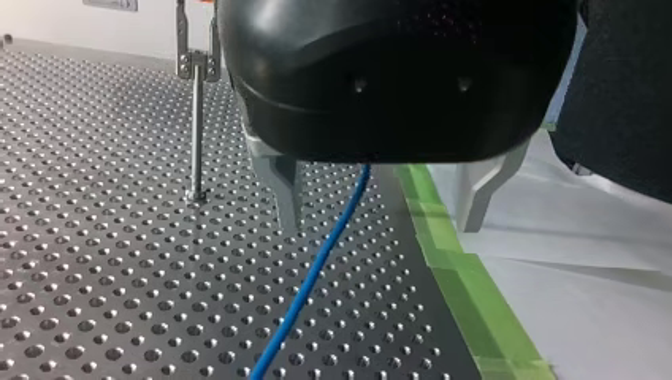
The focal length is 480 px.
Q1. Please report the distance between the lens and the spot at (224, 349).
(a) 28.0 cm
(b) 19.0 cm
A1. (a) 28.0 cm

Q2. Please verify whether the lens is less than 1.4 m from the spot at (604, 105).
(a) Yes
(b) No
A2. (a) Yes

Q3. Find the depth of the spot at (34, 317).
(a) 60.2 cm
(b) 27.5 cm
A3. (b) 27.5 cm

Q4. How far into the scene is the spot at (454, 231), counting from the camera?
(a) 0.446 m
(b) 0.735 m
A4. (a) 0.446 m

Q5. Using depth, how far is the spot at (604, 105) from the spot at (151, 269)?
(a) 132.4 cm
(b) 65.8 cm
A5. (b) 65.8 cm

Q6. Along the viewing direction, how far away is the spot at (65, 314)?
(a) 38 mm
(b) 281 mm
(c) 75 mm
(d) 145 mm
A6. (b) 281 mm

